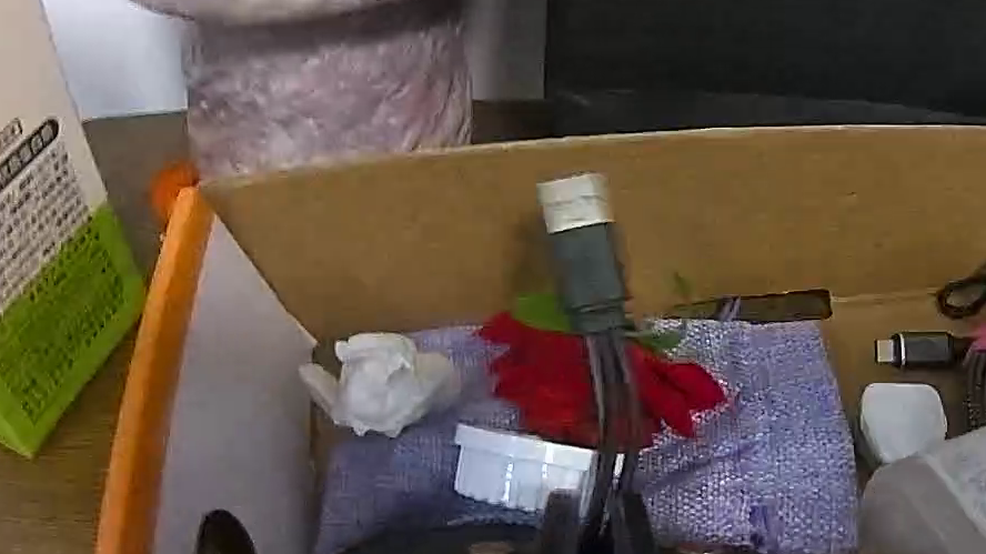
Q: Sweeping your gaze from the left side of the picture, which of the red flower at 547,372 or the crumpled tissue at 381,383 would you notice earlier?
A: the crumpled tissue
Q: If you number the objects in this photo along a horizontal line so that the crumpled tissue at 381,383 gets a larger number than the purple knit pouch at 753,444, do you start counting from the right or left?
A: right
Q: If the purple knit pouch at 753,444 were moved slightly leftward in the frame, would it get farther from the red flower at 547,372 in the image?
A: no
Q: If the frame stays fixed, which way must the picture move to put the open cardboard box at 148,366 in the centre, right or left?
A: right
